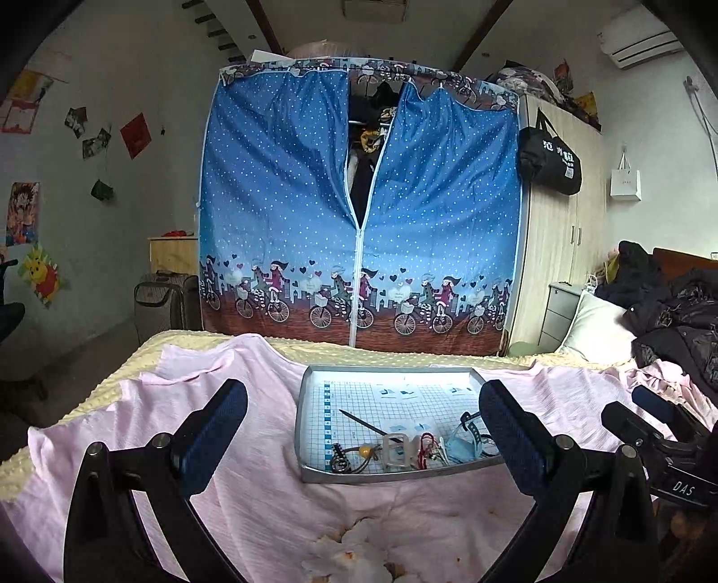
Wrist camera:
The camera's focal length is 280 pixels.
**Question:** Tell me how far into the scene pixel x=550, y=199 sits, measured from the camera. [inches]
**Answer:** 44 inches

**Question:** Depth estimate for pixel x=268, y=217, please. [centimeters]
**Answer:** 108 centimeters

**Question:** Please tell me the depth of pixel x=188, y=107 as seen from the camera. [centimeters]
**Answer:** 180 centimeters

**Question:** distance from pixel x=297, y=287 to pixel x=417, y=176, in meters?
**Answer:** 0.70 meters

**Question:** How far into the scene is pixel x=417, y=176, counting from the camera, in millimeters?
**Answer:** 1074 millimeters

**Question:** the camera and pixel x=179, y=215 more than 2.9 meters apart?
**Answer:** no

